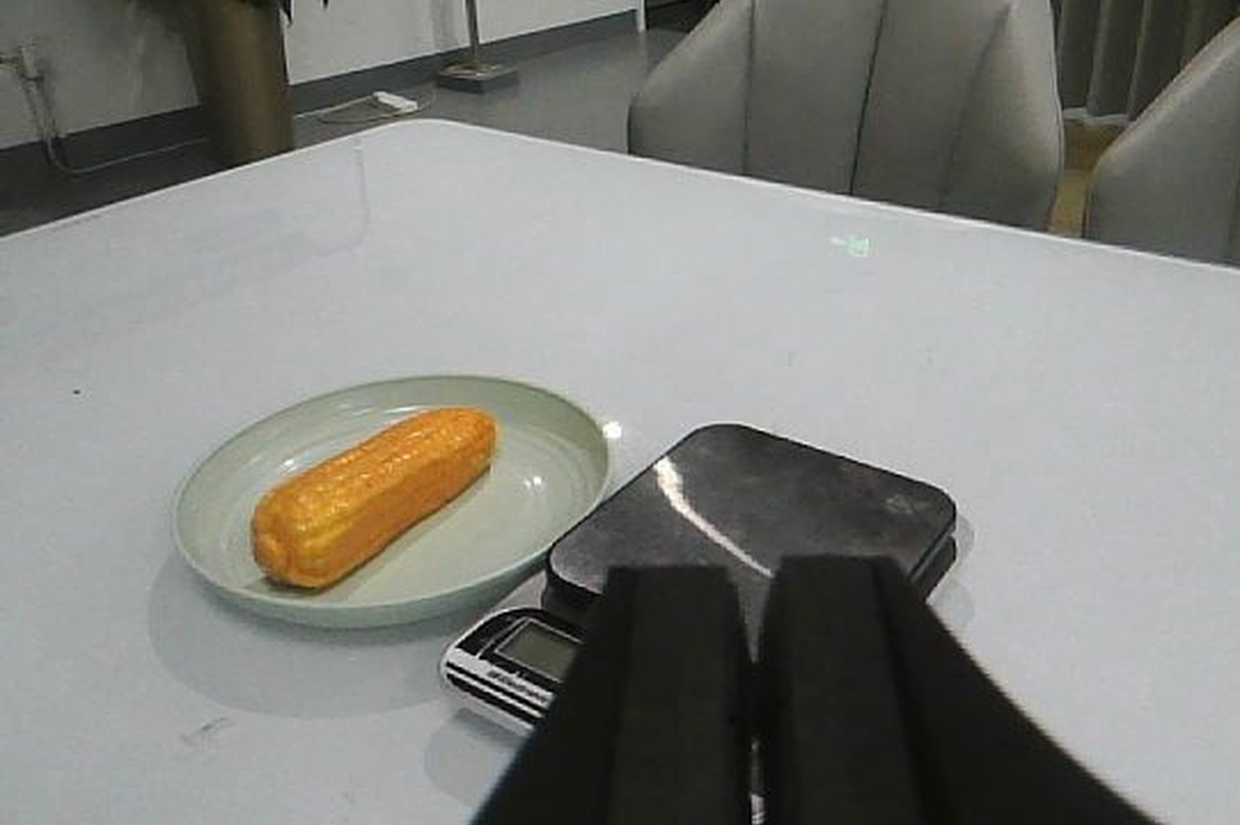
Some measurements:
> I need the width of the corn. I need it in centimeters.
4.5 cm
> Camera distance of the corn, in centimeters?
48.1 cm
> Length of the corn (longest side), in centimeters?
12.9 cm
